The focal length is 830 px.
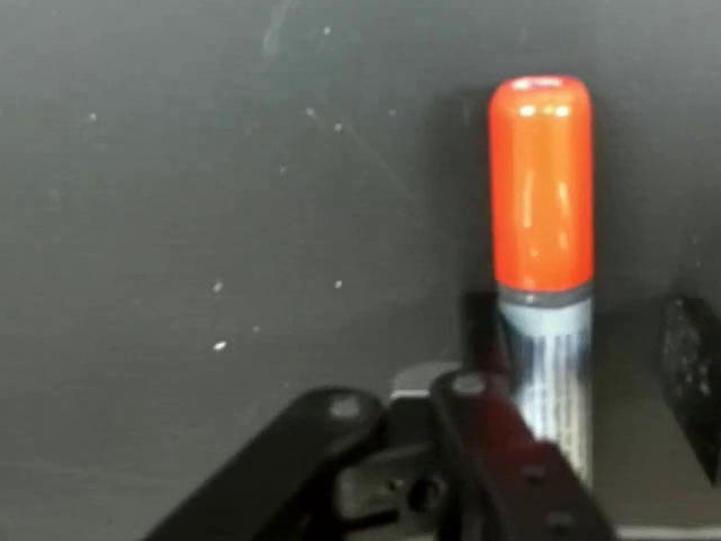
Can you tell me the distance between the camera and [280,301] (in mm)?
170

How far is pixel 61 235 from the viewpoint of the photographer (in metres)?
0.168

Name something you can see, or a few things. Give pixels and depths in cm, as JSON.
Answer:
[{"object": "marker", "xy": [543, 196], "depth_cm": 14.0}]

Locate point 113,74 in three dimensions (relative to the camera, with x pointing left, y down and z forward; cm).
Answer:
(4.5, -3.6, 15.6)

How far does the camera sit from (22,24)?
0.505 feet

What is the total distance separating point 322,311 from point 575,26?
0.074 meters

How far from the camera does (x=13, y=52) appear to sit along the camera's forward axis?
0.156m

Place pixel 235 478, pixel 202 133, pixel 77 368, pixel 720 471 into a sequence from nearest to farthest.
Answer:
1. pixel 235 478
2. pixel 720 471
3. pixel 202 133
4. pixel 77 368

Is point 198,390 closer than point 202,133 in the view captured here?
No

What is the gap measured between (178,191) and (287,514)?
8.2 cm

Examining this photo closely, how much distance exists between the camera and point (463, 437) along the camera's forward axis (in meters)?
0.108

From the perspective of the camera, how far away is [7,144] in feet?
0.533

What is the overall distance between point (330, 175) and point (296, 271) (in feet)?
0.070

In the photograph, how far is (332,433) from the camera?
11.4 cm

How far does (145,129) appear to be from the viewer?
159 millimetres

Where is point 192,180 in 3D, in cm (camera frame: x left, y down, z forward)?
(3.2, -1.7, 16.2)

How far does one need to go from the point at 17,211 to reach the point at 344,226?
6.3 cm
